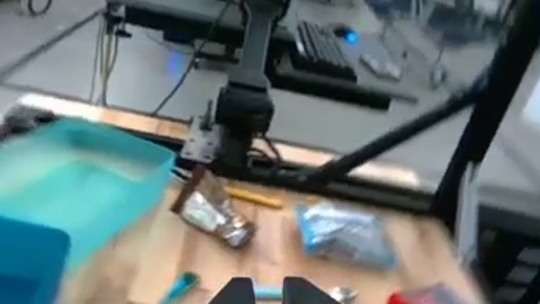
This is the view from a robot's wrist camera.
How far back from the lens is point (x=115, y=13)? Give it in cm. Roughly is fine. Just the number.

124

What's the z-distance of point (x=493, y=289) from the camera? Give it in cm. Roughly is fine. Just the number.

91

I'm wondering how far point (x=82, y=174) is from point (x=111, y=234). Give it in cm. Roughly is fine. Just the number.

16

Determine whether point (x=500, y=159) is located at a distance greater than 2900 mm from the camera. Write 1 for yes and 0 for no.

1

